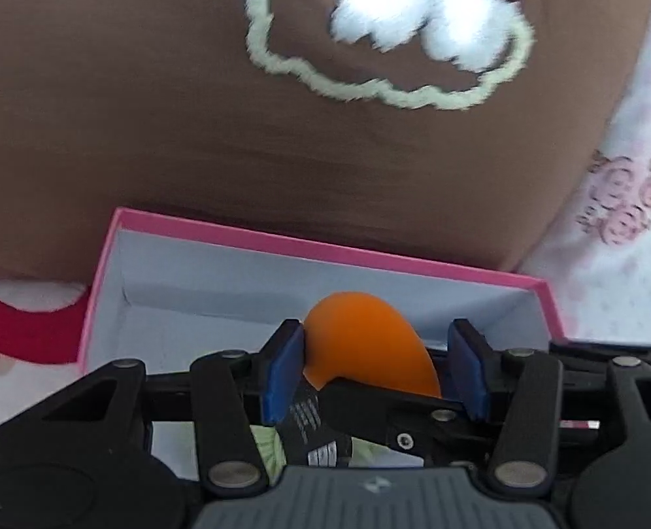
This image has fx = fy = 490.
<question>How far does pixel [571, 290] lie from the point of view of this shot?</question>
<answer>35.0 cm.</answer>
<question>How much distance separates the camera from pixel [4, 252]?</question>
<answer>26.1 cm.</answer>
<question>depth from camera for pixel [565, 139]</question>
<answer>28.5 cm.</answer>
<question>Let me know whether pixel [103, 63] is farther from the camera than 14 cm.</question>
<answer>Yes.</answer>
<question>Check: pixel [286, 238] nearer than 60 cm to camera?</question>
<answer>Yes.</answer>
